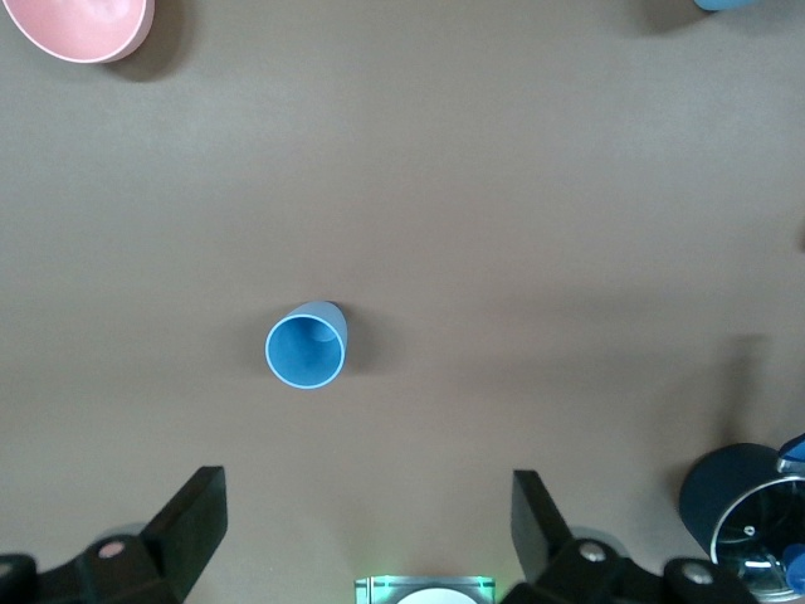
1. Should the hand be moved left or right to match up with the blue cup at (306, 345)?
I'd say left.
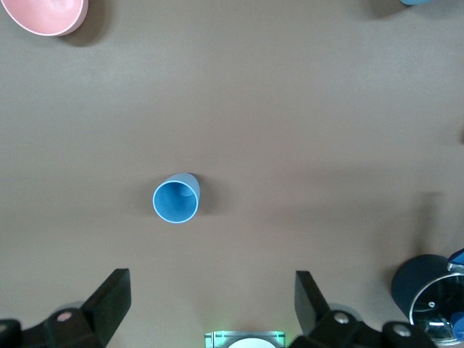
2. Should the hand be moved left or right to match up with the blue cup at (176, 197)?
I'd say left.
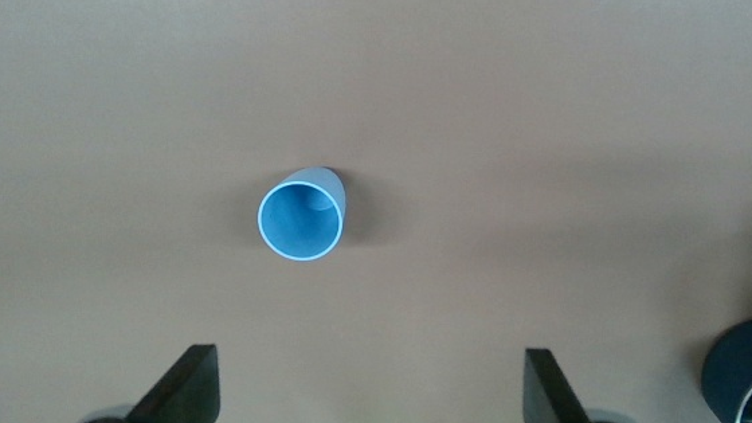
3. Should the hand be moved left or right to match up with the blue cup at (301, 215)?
I'd say left.
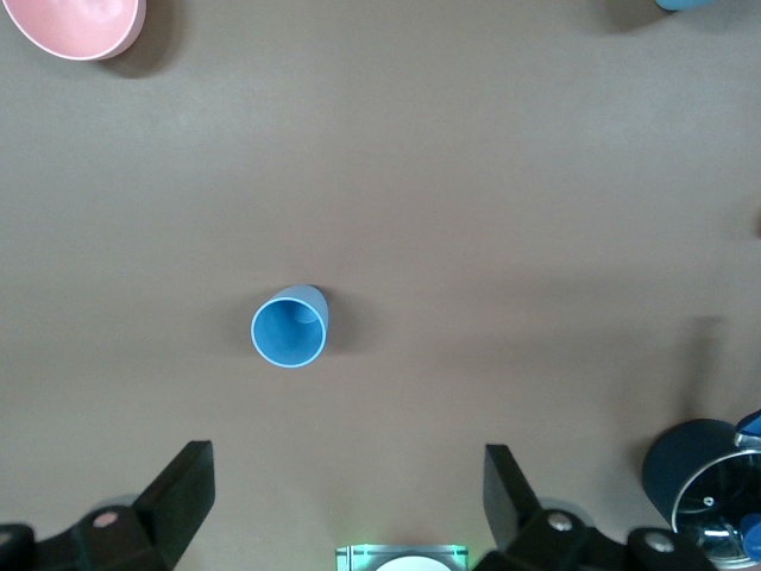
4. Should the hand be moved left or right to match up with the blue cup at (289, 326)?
I'd say left.
